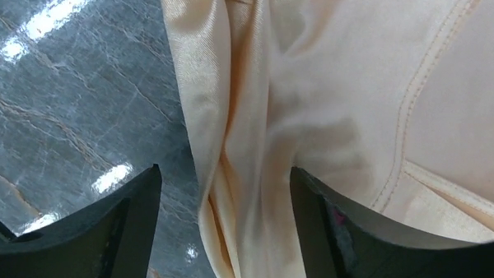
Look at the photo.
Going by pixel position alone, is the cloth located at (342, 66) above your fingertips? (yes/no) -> Yes.
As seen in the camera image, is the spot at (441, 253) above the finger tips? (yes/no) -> No.
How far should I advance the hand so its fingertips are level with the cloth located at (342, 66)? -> 4.2 centimeters in the pointing direction.
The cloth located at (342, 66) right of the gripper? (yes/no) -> Yes.
